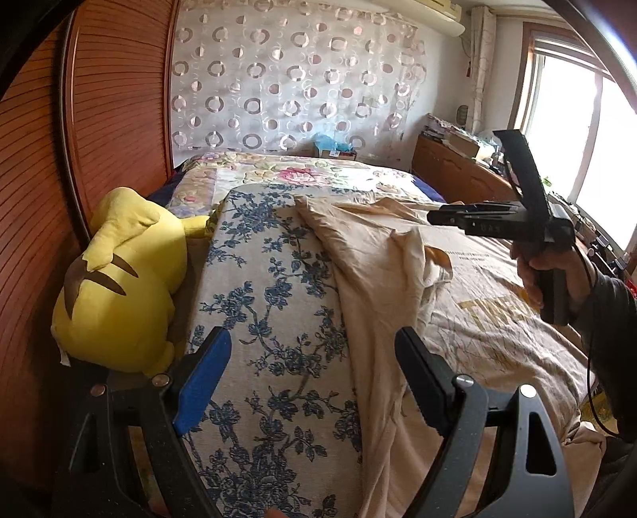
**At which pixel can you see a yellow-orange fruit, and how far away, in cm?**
This photo doesn't show any yellow-orange fruit.

**Give me the range from the camera to the blue-flowered cover at pixel x=271, y=286. Reply in plain English.**
The blue-flowered cover at pixel x=271, y=286 sits 21.8 centimetres from the camera.

**Hey, which is nearer the camera, the yellow plush toy or point x=513, y=232? Reply in plain English.**
Of the yellow plush toy and point x=513, y=232, the camera is closer to point x=513, y=232.

**Estimate the distance between the camera and point x=353, y=60. Reply in plain English.**
Relative to the camera, point x=353, y=60 sits at a depth of 140.5 centimetres.

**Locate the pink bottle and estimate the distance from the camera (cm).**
I can't answer that: there isn't a pink bottle in the photo.

**Range to point x=417, y=251? Reply in plain English.**
Relative to the camera, point x=417, y=251 sits at a depth of 25.0 centimetres.

**Locate a low wooden cabinet and estimate the distance from the camera (cm).**
x=457, y=175, 159.5 centimetres

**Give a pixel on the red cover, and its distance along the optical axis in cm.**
I'd need a view that shows the red cover, and this one doesn't.

